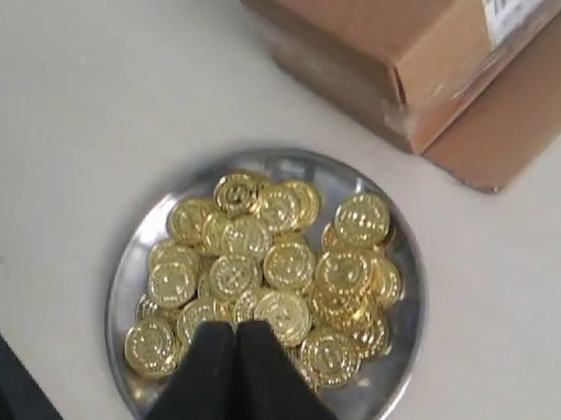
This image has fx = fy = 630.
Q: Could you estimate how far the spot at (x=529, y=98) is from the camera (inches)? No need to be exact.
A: 16 in.
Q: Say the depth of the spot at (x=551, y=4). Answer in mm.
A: 375 mm.
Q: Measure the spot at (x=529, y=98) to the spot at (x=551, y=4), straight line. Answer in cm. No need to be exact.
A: 5 cm.
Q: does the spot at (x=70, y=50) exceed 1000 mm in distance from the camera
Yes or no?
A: No.
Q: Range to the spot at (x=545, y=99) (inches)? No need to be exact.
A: 15 in.
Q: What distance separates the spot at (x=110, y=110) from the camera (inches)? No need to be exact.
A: 19 in.
